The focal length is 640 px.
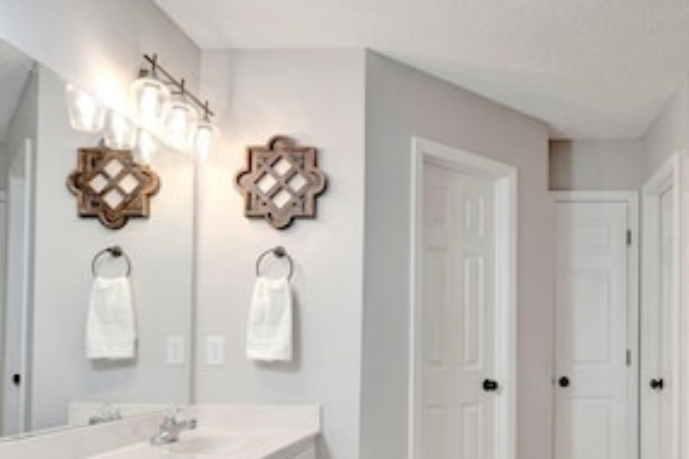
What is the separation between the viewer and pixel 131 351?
2431mm

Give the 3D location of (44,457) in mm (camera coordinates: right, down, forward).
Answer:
(-824, 658, 1914)

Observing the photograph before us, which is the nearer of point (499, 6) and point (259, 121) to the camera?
point (499, 6)

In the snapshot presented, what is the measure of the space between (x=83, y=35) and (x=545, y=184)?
2.30m

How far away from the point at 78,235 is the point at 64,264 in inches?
4.9

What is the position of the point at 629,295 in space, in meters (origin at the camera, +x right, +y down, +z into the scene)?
(1.70, 0.38, 3.53)

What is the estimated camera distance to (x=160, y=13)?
277cm

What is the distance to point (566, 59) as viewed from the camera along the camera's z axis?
2.78 m

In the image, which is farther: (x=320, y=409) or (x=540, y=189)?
(x=540, y=189)

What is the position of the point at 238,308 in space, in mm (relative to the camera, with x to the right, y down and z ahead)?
(-420, 345, 2785)

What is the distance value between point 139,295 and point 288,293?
546mm

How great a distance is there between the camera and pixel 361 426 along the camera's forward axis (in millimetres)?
2591

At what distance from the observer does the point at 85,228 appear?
2.28 metres

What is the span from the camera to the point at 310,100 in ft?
9.52

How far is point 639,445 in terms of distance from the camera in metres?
3.34

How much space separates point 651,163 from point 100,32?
2.70 meters

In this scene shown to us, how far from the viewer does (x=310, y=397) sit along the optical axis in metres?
2.65

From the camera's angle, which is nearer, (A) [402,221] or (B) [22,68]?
(B) [22,68]

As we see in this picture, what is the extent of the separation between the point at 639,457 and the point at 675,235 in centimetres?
140

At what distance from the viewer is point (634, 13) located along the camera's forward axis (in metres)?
2.38

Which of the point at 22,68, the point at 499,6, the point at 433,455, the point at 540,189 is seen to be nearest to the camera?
the point at 22,68

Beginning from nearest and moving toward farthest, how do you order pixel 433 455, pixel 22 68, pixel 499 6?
pixel 22 68, pixel 499 6, pixel 433 455

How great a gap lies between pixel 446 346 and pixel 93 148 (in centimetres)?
167
